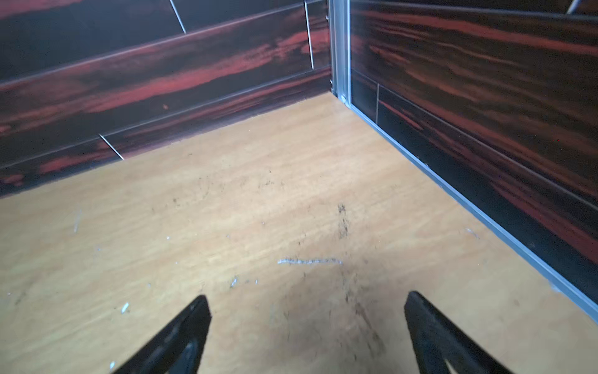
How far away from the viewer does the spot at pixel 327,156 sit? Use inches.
That's 12.7 in.
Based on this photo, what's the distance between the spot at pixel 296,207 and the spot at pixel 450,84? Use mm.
245 mm
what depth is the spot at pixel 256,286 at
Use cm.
Roughly 20.1 cm.
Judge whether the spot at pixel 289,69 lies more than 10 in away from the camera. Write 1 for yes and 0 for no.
1
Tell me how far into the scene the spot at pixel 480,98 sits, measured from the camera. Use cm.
I'd say 23.6 cm.
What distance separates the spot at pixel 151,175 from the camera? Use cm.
Approximately 36.5 cm.
